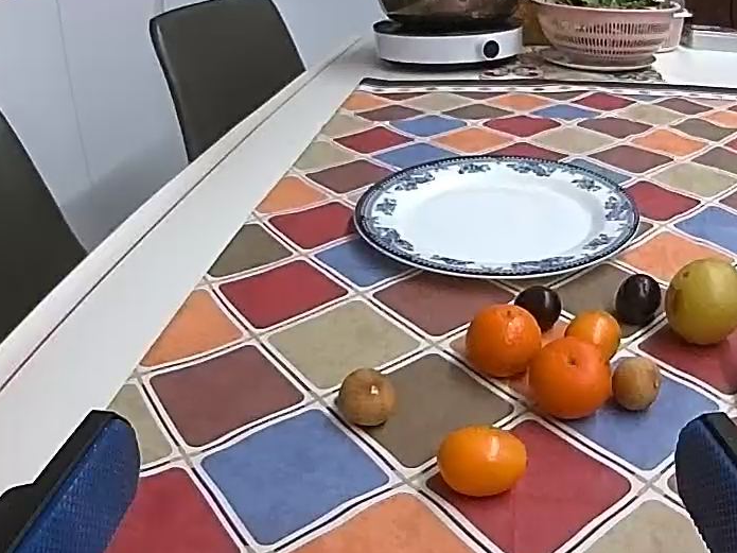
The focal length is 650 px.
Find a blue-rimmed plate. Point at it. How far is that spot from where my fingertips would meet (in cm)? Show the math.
Where the fingertips would meet: at (407, 402), depth ≈ 13.1 cm
Blue-rimmed plate: at (470, 217), depth ≈ 50.9 cm
Forward = object depth - fingertip depth = 50.9 - 13.1 = 37.8 cm
Right of the fingertips ≈ 4.9 cm
Down from the fingertips ≈ -4.7 cm
Total distance = sqrt(forward^2 + right^2 + down^2) = sqrt(37.8^2 + 4.9^2 + (-4.7)^2) = 38.4 cm
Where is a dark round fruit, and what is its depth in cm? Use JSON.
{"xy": [547, 308], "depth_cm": 36.5}
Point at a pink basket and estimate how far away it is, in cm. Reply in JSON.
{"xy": [600, 35], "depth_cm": 91.7}
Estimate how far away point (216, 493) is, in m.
0.27
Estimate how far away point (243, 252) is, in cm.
48.0
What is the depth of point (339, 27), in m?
2.18
